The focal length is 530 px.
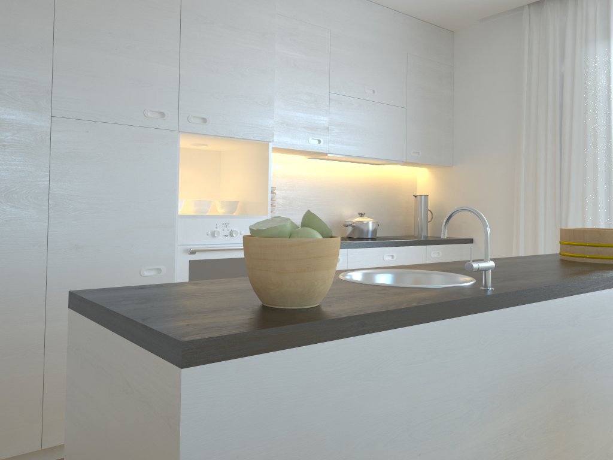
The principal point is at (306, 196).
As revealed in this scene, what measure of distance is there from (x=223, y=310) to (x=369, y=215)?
3451 millimetres

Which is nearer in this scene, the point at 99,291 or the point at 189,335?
the point at 189,335

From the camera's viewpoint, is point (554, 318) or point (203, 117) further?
point (203, 117)

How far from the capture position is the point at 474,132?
171 inches

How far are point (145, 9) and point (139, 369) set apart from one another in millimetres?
2166

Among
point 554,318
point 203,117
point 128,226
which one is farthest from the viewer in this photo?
point 203,117

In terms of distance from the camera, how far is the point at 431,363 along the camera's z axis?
114 centimetres

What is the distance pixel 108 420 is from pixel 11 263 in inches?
59.2

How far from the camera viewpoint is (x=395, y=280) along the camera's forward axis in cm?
177

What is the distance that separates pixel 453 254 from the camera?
13.6ft

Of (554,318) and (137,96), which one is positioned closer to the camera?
(554,318)

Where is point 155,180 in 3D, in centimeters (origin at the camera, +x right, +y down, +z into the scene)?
(-75, -8, 264)

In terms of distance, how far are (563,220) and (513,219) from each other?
446 millimetres

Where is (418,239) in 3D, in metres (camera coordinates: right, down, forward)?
(0.84, 0.32, 3.95)

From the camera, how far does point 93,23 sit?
2.46 m

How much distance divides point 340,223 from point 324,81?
1.17 metres

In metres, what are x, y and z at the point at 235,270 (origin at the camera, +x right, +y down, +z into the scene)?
(-0.39, 0.41, 2.94)

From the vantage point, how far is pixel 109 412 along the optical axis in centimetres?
100

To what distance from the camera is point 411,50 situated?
4184mm

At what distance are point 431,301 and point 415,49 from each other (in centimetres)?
341

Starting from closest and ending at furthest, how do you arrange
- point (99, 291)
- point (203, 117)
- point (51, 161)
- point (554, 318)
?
point (99, 291)
point (554, 318)
point (51, 161)
point (203, 117)

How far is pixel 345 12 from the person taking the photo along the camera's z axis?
374 centimetres

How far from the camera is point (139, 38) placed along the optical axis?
2.59 meters
